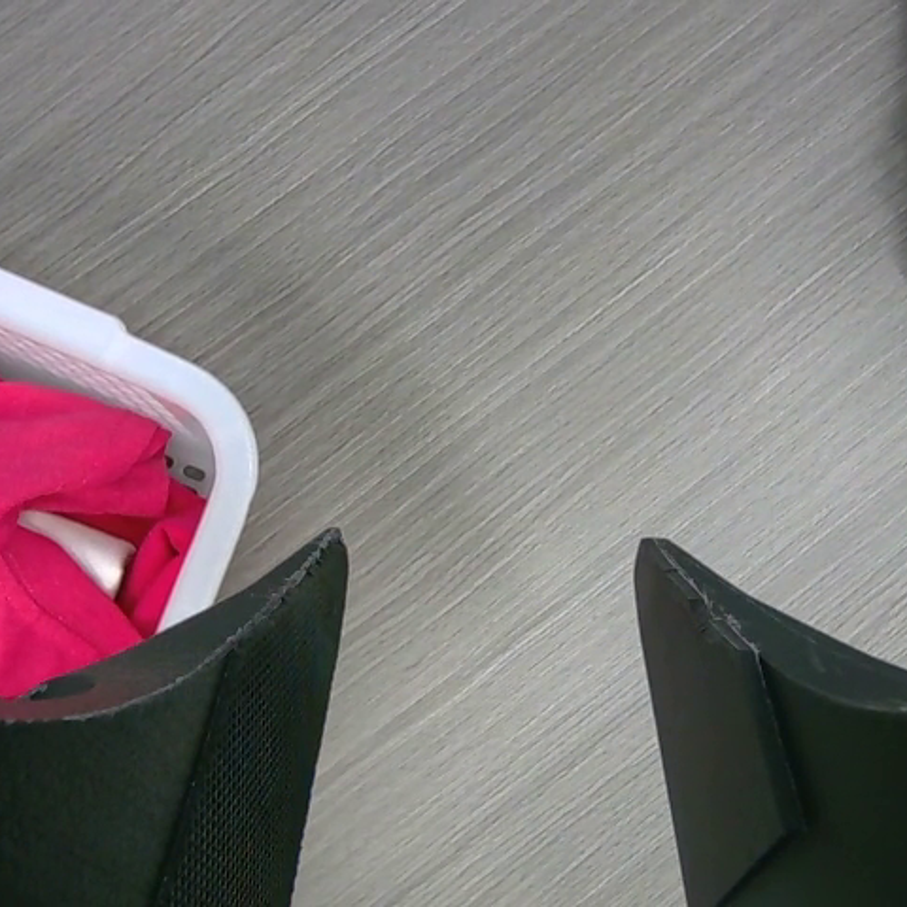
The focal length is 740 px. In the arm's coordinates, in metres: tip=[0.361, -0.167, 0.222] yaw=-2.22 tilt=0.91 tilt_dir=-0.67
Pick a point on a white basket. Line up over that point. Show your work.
White basket: at (44, 339)
Spot straight below the gripper: (488, 511)
Error right in the image ≈ -0.149 m
Error up in the image ≈ 0.060 m
Image right, in the arm's axes = (cos(yaw), sin(yaw)) = (cos(-2.22), sin(-2.22)) = (-0.605, -0.797)
Image up, in the arm's axes = (-sin(yaw), cos(yaw)) = (0.797, -0.605)
Move = error right × image right + error up × image up = -0.149 × (-0.605, -0.797) + 0.060 × (0.797, -0.605) = (0.138, 0.082) m
Goal = tip + move = (0.361, -0.167) + (0.138, 0.082) = (0.499, -0.085) m
Distance to move = √(0.138² + 0.082²) = 0.161 m
Already lined up (within 0.02 m)? 0.161 ≥ 0.02, so no
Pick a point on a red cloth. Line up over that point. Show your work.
Red cloth: at (6, 615)
Spot straight below the gripper: (488, 511)
Error right in the image ≈ -0.178 m
Error up in the image ≈ -0.036 m
Image right, in the arm's axes = (cos(yaw), sin(yaw)) = (cos(-2.22), sin(-2.22)) = (-0.605, -0.797)
Image up, in the arm's axes = (-sin(yaw), cos(yaw)) = (0.797, -0.605)
Move = error right × image right + error up × image up = -0.178 × (-0.605, -0.797) + (-0.036) × (0.797, -0.605) = (0.079, 0.164) m
Goal = tip + move = (0.361, -0.167) + (0.079, 0.164) = (0.440, -0.003) m
Distance to move = √(0.079² + 0.164²) = 0.182 m
Already lined up (within 0.02 m)? 0.182 ≥ 0.02, so no
